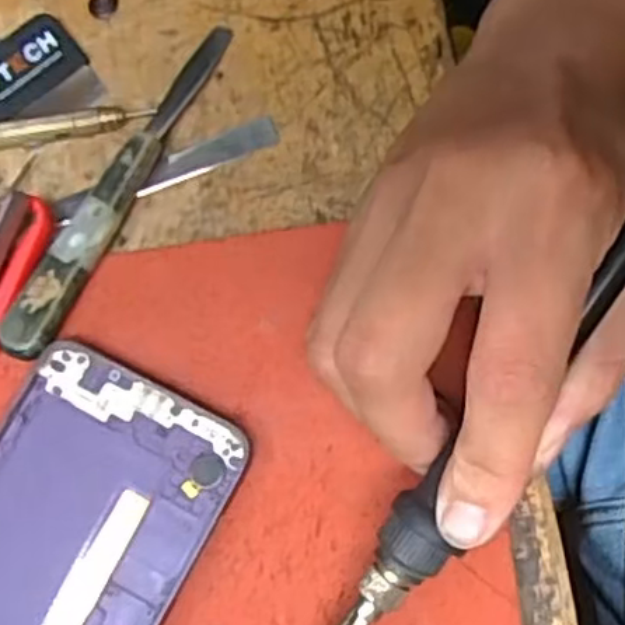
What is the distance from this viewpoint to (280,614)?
25.6 cm

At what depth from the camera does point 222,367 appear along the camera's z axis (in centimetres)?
28.0

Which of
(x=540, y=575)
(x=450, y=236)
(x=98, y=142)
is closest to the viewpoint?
(x=450, y=236)

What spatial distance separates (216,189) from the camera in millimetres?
304

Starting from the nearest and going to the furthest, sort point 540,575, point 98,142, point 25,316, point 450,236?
point 450,236, point 540,575, point 25,316, point 98,142

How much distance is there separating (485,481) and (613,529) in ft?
0.828

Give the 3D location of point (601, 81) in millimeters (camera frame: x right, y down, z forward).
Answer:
(78, -62, 246)

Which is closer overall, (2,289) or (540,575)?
(540,575)

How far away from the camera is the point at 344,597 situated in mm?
255

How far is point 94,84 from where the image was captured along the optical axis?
320 millimetres

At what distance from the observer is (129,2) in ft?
1.078

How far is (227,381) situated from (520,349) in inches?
4.17

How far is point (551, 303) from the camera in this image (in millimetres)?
206

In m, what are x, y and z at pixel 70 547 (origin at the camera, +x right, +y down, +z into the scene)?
(-0.073, 0.071, 0.263)

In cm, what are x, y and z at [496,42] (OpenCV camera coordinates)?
(5.5, -8.0, 27.4)

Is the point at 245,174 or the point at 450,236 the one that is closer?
the point at 450,236

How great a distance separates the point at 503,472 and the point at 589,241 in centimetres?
5.8

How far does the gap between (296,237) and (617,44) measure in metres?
0.110

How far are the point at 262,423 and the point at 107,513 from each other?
0.055 meters

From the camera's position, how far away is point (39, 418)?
0.273m

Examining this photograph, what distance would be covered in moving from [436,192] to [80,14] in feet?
0.581

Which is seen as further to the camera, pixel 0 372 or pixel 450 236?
pixel 0 372

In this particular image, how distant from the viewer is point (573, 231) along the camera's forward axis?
207mm
